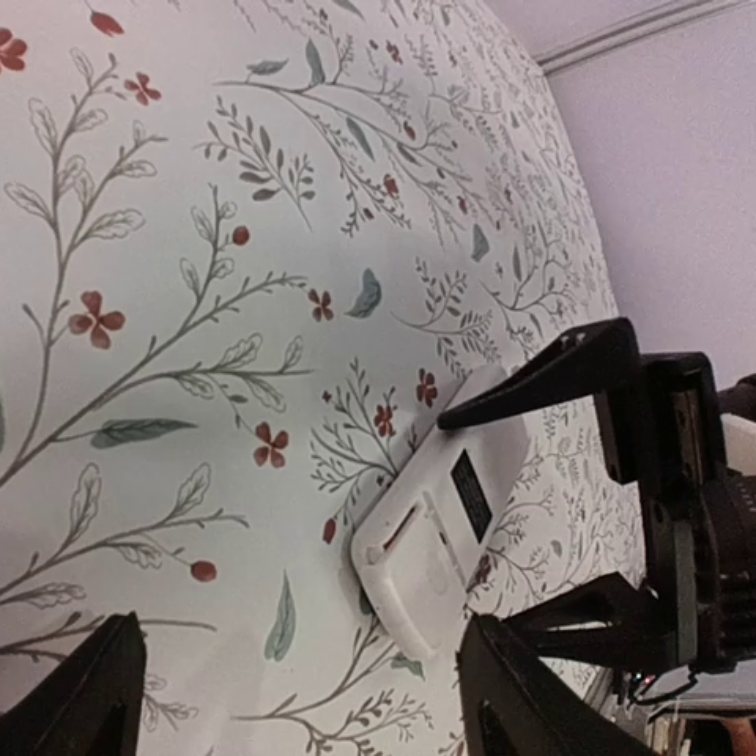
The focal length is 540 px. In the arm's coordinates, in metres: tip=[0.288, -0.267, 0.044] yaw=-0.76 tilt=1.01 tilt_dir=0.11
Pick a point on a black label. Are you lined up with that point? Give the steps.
Black label: at (468, 487)
Spot straight below the gripper: (174, 613)
Error right in the image ≈ 0.120 m
Error up in the image ≈ 0.036 m
Image right, in the arm's axes = (cos(yaw), sin(yaw)) = (cos(-0.76), sin(-0.76)) = (0.725, -0.689)
Image up, in the arm's axes = (-sin(yaw), cos(yaw)) = (0.689, 0.725)
Move = error right * image right + error up * image up = 0.120 * (0.725, -0.689) + 0.036 * (0.689, 0.725) = (0.112, -0.057) m
New position = tip + move = (0.288, -0.267) + (0.112, -0.057) = (0.400, -0.324) m
Length of the move = sqrt(0.112^2 + (-0.057)^2) = 0.126 m
Lined up (within 0.02 m)? 0.126 >= 0.02, so no
